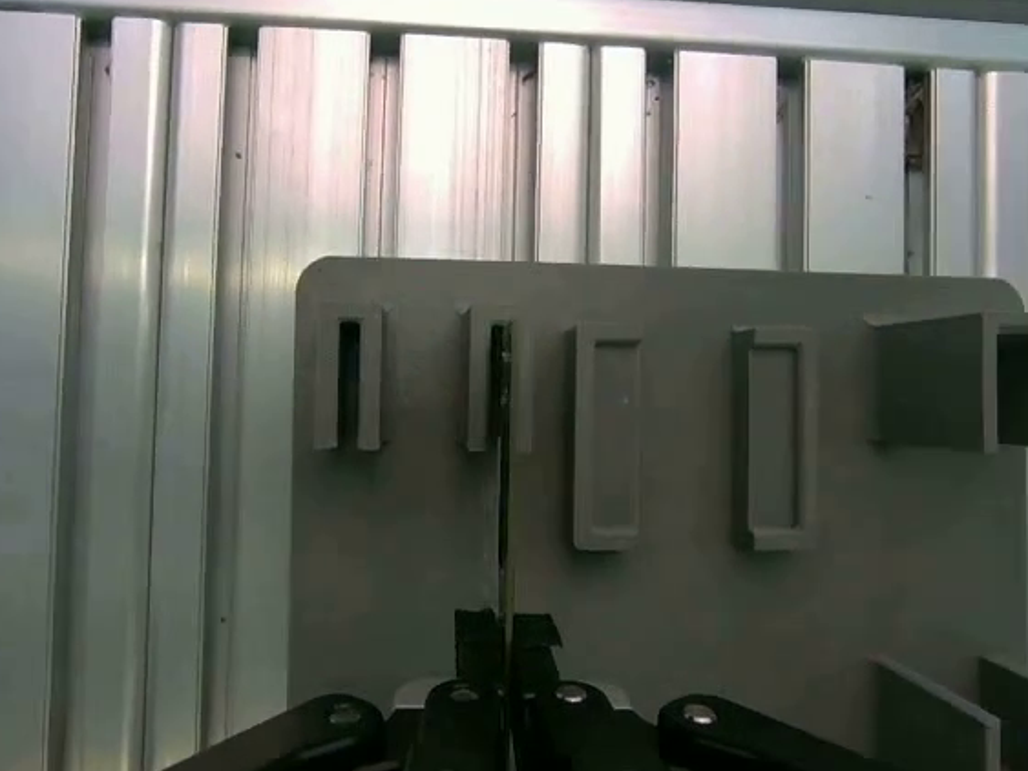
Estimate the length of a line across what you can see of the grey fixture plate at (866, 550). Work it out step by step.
True span ~ 20.5 cm
Edge pixels: (294, 493), (1024, 518)
Apparent span = sqrt((1024 - 294)**2 + (518 - 493)**2) = 730 px
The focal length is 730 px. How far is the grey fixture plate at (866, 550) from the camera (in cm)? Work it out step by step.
Depth = focal length * true span / apparent span = 730 * 20.5 / 730 = 20.5 cm
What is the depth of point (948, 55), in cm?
21.4
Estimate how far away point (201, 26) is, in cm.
20.1
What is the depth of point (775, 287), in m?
0.20
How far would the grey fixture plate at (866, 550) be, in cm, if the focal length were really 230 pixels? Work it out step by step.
Depth = focal length * true span / apparent span = 230 * 20.5 / 730 = 6.5 cm
